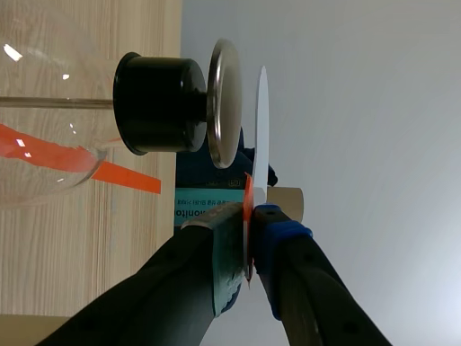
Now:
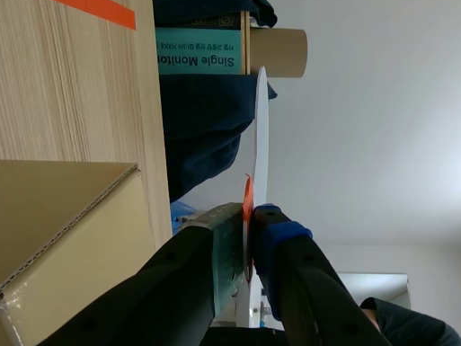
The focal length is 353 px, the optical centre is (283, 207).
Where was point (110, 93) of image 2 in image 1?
[133, 247]
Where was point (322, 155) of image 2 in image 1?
hidden
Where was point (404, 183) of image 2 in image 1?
[406, 321]
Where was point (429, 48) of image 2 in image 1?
[412, 197]
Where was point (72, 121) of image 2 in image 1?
[100, 274]
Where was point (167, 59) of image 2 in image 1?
[182, 213]
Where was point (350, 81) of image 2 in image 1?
[344, 224]
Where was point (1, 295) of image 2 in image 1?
out of view
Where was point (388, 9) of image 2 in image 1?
[373, 167]
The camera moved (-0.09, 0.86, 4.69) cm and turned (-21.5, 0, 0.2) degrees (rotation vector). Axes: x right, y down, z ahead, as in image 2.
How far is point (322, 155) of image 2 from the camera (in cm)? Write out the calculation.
Match in image 1: hidden, so can't triangulate
Depth by eye ≈ 155.9 cm
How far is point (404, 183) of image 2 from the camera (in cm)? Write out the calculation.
Match in image 1: (406, 321)
Lens distortion: small
With the camera's turn undone = (406, 321) rotated by (21.5, 0, -0.2) degrees = (400, 184)
Parallax in x = 400 - 404 = -4 px, too small to triangulate
Depth by eye ≈ 172.9 cm
